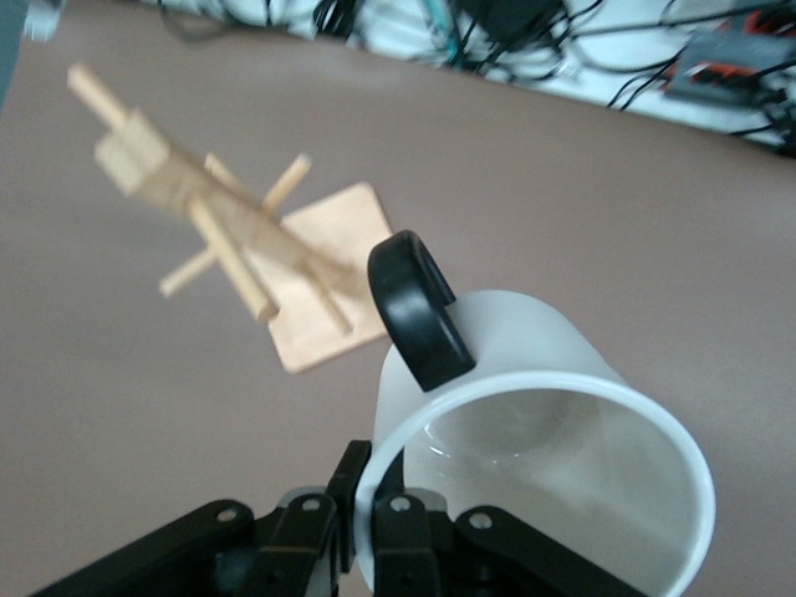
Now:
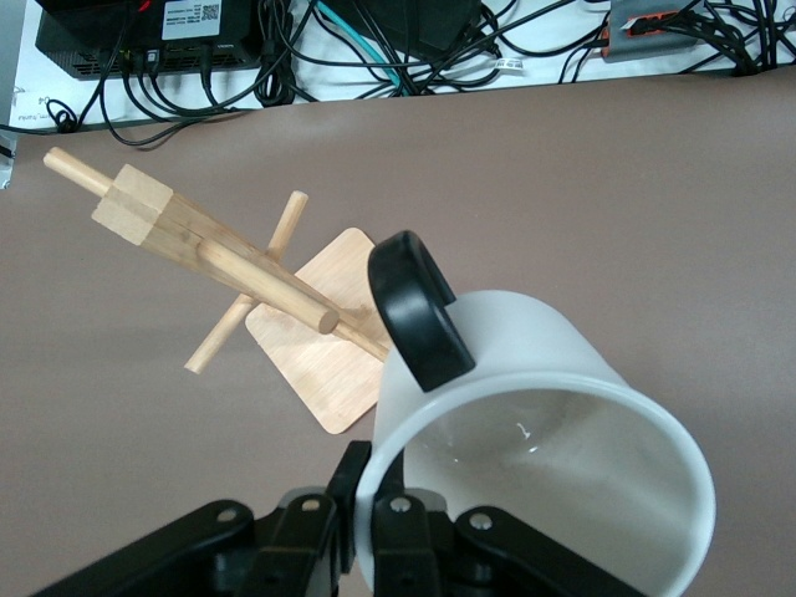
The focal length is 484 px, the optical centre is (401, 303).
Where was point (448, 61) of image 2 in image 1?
[509, 47]
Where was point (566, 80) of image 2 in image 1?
[617, 105]
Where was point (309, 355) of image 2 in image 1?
[287, 293]
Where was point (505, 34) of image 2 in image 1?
[575, 37]
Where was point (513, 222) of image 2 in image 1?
[516, 229]
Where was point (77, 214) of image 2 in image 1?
[110, 88]
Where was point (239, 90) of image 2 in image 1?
[298, 10]
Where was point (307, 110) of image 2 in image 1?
[355, 57]
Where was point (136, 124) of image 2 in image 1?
[187, 16]
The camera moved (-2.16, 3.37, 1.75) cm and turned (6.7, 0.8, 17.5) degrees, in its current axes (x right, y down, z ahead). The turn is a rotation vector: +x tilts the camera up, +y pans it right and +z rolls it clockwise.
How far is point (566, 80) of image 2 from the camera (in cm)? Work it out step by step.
Same point in image 1: (617, 105)
Lens distortion: small
Without the rotation = (617, 105) rotated by (-6.7, -0.8, -17.5) degrees = (542, 117)
Shift in y = 117 - 80 = 37 px
Pixels from centre = 117 - 303 = -186 px
Depth = (focal length · move down - pixels from centre · move ahead) / shift = (484 · 3.37 - (-186) · 1.75) / 37 = (1631.08 - (-325.5)) / 37 = 1956.58 / 37 = 52.9 cm
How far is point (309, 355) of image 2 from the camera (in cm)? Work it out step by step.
Same point in image 1: (287, 293)
Lens distortion: small
Without the rotation = (287, 293) rotated by (-6.7, -0.8, -17.5) degrees = (290, 385)
Shift in y = 385 - 355 = 30 px
Pixels from centre = 385 - 303 = 82 px
Depth = (focal length · move down - pixels from centre · move ahead) / shift = (484 · 3.37 - 82 · 1.75) / 30 = (1631.08 - 143.5) / 30 = 1487.58 / 30 = 49.6 cm
